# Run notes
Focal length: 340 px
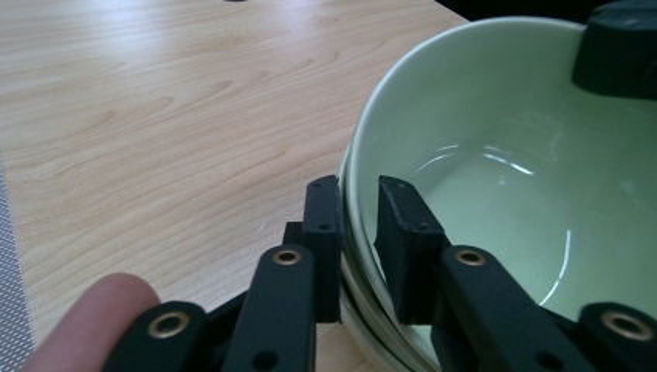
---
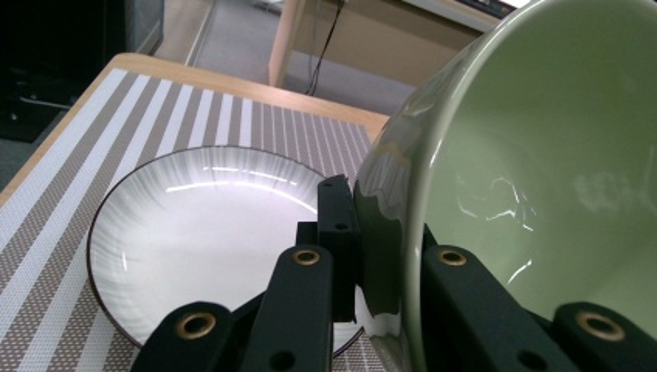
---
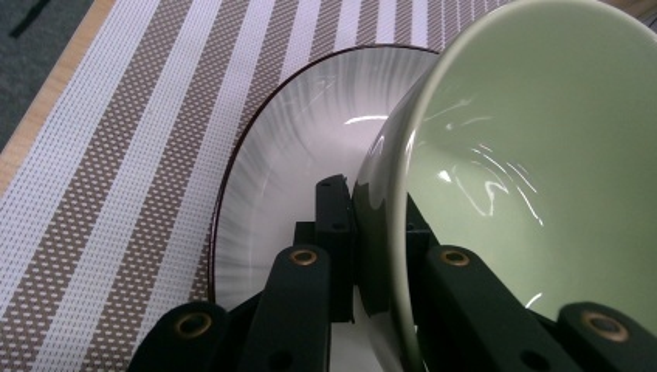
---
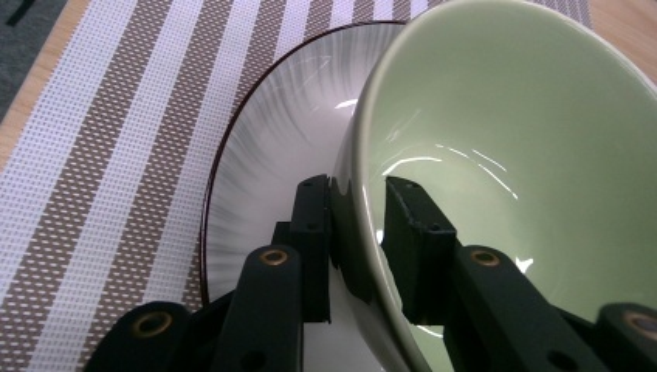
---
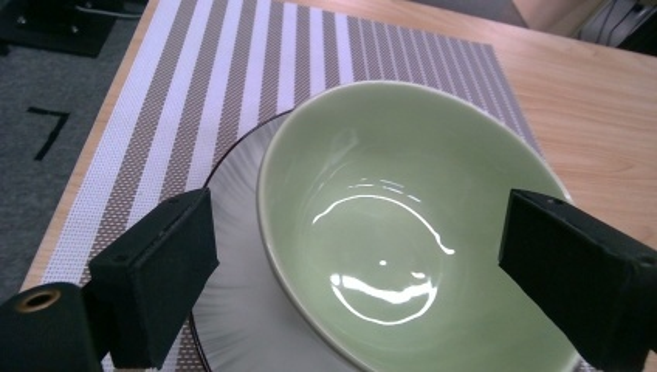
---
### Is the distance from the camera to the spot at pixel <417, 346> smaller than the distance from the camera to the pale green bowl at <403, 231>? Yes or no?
yes

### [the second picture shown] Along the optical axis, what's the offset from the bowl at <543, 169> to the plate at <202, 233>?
approximately 0.073m

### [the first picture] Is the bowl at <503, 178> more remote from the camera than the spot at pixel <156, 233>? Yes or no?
no

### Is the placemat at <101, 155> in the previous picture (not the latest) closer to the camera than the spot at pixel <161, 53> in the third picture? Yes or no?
yes

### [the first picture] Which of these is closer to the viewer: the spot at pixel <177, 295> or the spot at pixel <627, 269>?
the spot at pixel <627, 269>

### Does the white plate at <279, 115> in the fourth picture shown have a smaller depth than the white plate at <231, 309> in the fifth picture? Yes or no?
yes

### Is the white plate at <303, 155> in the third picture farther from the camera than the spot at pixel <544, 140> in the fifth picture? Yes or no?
no

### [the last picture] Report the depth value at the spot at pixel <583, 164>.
approximately 0.269m

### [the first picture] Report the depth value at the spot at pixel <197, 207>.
approximately 0.207m

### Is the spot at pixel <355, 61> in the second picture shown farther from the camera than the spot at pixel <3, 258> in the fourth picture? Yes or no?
yes

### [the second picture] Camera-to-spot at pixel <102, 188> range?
approximately 0.242m

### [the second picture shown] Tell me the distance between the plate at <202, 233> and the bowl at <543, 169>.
approximately 0.211m

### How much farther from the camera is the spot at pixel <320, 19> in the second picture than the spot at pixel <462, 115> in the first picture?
1.305m

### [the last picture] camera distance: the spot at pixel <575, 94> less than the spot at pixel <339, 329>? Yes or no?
no

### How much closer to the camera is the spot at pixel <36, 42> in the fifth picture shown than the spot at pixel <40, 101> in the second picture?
0.185m

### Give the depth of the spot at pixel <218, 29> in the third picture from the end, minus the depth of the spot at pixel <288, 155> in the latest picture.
0.022m

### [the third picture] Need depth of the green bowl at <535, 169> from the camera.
approximately 0.165m

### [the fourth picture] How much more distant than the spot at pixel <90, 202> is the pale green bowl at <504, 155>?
approximately 0.022m

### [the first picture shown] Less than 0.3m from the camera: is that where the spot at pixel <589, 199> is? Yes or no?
yes

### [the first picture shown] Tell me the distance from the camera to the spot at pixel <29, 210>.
approximately 0.191m

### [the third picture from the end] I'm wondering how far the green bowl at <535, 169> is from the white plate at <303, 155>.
approximately 0.118m

